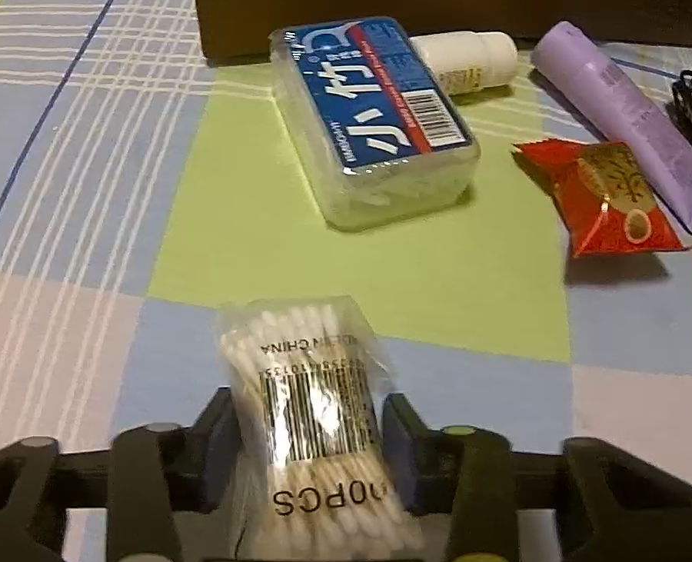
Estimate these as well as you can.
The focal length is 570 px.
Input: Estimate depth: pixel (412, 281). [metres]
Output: 0.194 m
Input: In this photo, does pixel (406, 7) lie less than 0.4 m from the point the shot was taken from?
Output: yes
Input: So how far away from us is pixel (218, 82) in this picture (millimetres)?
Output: 229 mm
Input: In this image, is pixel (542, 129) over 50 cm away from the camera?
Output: no
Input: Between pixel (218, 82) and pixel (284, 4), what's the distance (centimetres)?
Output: 4.4 cm
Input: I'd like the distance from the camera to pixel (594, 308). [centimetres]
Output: 19.5 cm
